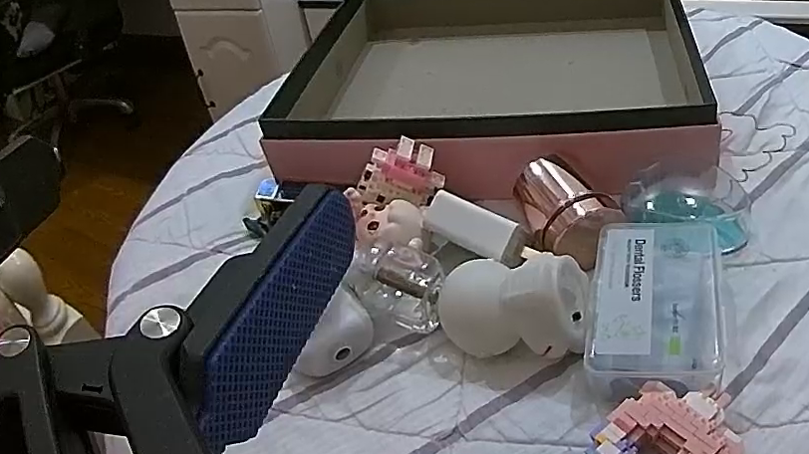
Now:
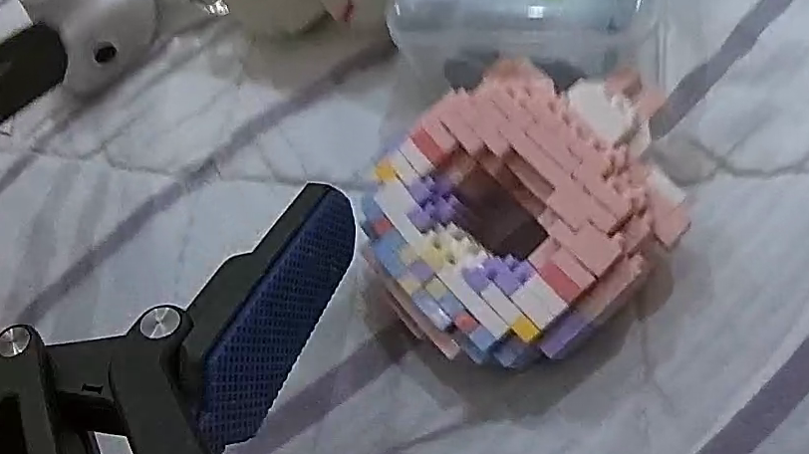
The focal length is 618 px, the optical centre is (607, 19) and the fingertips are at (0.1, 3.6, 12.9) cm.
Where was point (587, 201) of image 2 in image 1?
[701, 444]
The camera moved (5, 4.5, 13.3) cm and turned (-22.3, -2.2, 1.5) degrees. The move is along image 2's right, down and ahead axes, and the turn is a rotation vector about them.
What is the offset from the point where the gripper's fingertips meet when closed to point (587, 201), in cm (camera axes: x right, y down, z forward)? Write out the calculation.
Match in image 1: (701, 444)
Lens distortion: too large to triangulate
Depth ~ 10.0 cm
Right of the camera = (x - centre x) * depth / focal length = (587 - 607) * 10.0 / 618 = -0.3 cm
Down from the camera = (y - centre y) * depth / focal length = (201 - 19) * 10.0 / 618 = 2.9 cm
Offset = (right, down, depth) - fingertips = (-0.3, 2.9, 10.0) - (0.1, 3.6, 12.9) = (-0.4, -0.7, -2.9) cm
Between the fingers? maybe
